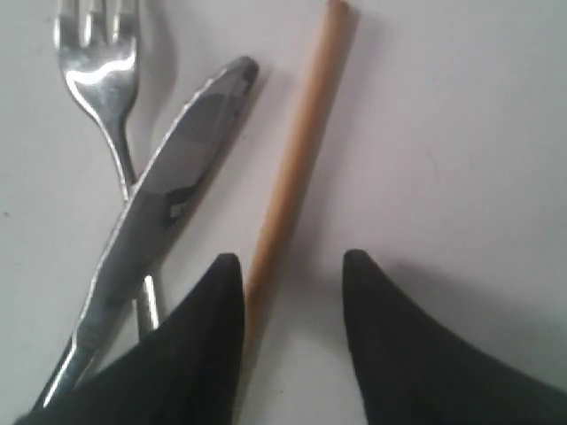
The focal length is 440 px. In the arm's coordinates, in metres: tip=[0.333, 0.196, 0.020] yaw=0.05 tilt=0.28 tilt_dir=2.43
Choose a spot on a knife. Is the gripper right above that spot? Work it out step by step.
Knife: at (167, 189)
Spot straight below the gripper: (290, 287)
Gap right in the image ≈ -0.039 m
Gap up in the image ≈ 0.029 m
Image right, in the arm's axes = (cos(yaw), sin(yaw)) = (cos(0.05), sin(0.05)) = (0.999, 0.050)
Image up, in the arm's axes = (-sin(yaw), cos(yaw)) = (-0.050, 0.999)
Move = gap right × image right + gap up × image up = -0.039 × (0.999, 0.050) + 0.029 × (-0.050, 0.999) = (-0.040, 0.027) m
Target = tip + move = (0.333, 0.196) + (-0.040, 0.027) = (0.293, 0.223) m
Distance to move = √((-0.040)² + 0.027²) = 0.048 m
Lined up (within 0.02 m)? 0.048 ≥ 0.02, so no
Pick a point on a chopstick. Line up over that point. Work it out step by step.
Chopstick: at (298, 150)
Spot straight below the gripper: (290, 287)
Gap right in the image ≈ 0.001 m
Gap up in the image ≈ 0.043 m
Image right, in the arm's axes = (cos(yaw), sin(yaw)) = (cos(0.05), sin(0.05)) = (0.999, 0.050)
Image up, in the arm's axes = (-sin(yaw), cos(yaw)) = (-0.050, 0.999)
Move = gap right × image right + gap up × image up = 0.001 × (0.999, 0.050) + 0.043 × (-0.050, 0.999) = (-0.001, 0.043) m
Target = tip + move = (0.333, 0.196) + (-0.001, 0.043) = (0.332, 0.239) m
Distance to move = √((-0.001)² + 0.043²) = 0.043 m
Lined up before moving (within 0.02 m)? 0.043 ≥ 0.02, so no
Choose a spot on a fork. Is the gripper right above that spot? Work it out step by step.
Fork: at (96, 76)
Spot straight below the gripper: (290, 287)
Gap right in the image ≈ -0.063 m
Gap up in the image ≈ 0.063 m
Image right, in the arm's axes = (cos(yaw), sin(yaw)) = (cos(0.05), sin(0.05)) = (0.999, 0.050)
Image up, in the arm's axes = (-sin(yaw), cos(yaw)) = (-0.050, 0.999)
Move = gap right × image right + gap up × image up = -0.063 × (0.999, 0.050) + 0.063 × (-0.050, 0.999) = (-0.066, 0.060) m
Target = tip + move = (0.333, 0.196) + (-0.066, 0.060) = (0.267, 0.256) m
Distance to move = √((-0.066)² + 0.060²) = 0.089 m
Lined up (within 0.02 m)? 0.089 ≥ 0.02, so no
